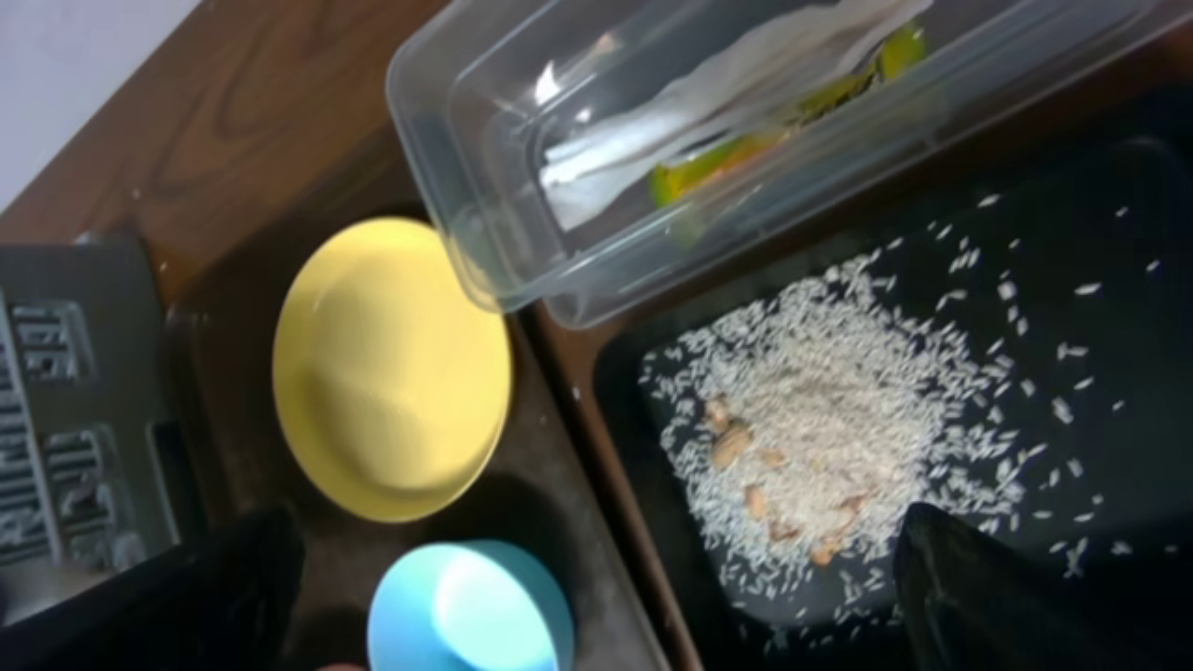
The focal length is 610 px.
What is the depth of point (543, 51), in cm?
30.3
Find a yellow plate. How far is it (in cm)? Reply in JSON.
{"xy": [392, 353], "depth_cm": 38.6}
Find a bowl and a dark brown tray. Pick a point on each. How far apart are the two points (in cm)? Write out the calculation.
Bowl: pixel (470, 604), depth ≈ 36.2 cm
Dark brown tray: pixel (528, 506), depth ≈ 35.0 cm
Offset across the image ≈ 7.3 cm
Depth offset = 36.2 - 35.0 = 1.2 cm
Distance = √(offset across the image² + depth offset²) = √(7.3² + 1.2²) = 7.4 cm
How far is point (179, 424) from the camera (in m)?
0.458
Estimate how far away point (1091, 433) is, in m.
0.246
